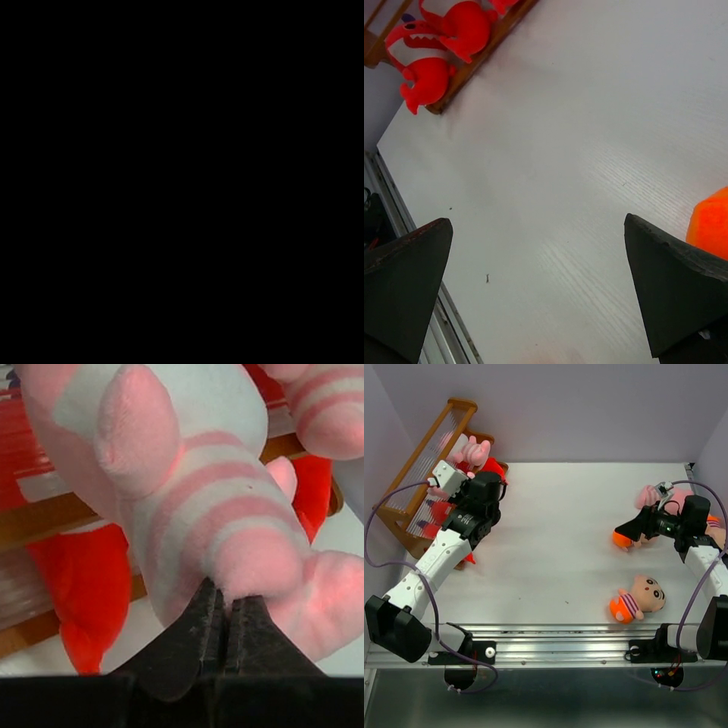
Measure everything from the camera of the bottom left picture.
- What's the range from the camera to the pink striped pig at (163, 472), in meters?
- 0.145 m
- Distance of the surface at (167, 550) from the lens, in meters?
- 0.142 m
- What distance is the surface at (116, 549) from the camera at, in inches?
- 14.6 in
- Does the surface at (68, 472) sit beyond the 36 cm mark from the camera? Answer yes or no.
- No
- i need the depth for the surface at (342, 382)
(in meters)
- 0.316 m
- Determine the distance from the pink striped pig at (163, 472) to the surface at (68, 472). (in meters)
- 0.052 m
